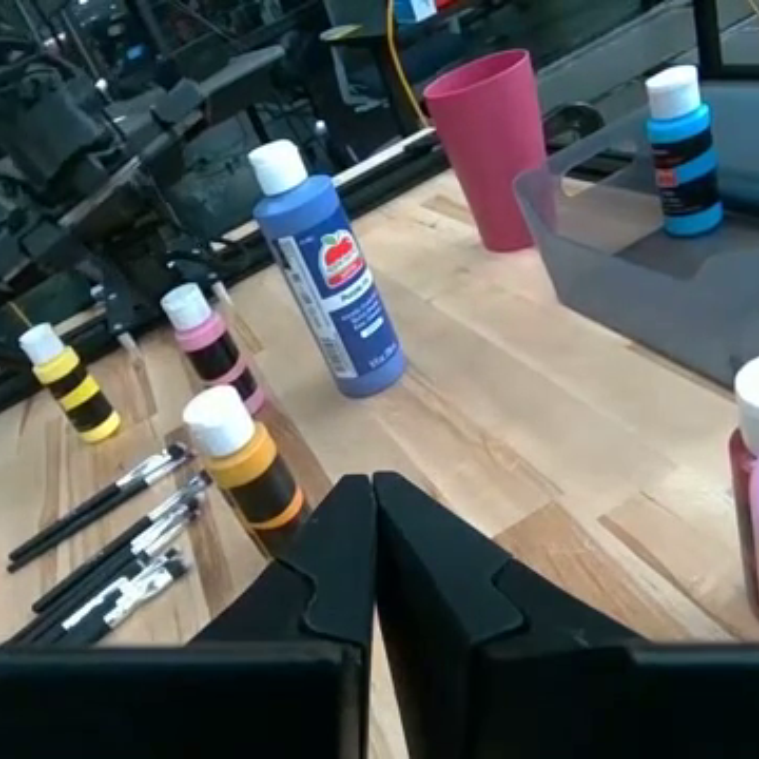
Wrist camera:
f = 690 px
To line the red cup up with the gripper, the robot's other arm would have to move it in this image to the left.
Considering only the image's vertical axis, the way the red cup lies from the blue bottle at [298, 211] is up.
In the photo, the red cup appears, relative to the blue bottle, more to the right.
